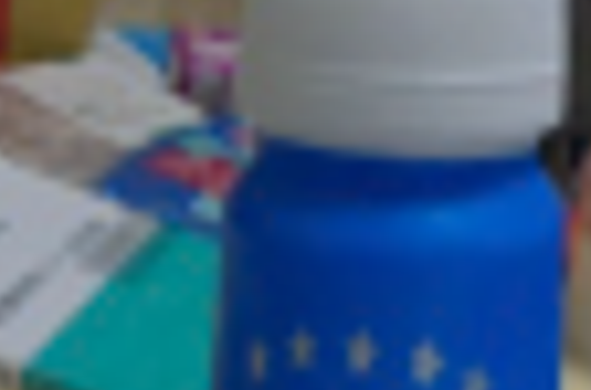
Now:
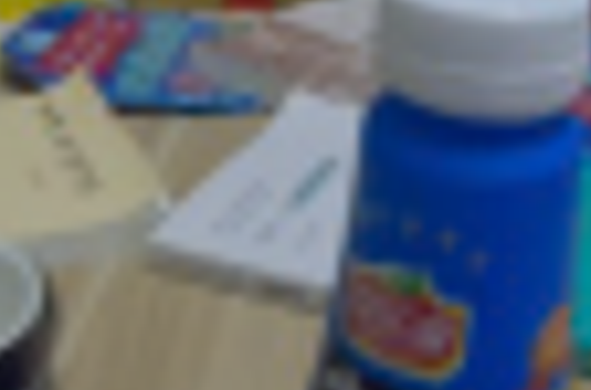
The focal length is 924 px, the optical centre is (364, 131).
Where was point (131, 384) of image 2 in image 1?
out of view
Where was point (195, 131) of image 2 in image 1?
out of view
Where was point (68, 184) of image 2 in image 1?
out of view
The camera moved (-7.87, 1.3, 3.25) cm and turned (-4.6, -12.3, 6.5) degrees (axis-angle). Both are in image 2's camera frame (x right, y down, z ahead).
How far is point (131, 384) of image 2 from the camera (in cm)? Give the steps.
Same point in image 1: out of view, so can't triangulate
Depth ~ 37.9 cm
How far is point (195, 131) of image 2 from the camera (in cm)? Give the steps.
Same point in image 1: out of view, so can't triangulate
Depth ~ 61.7 cm
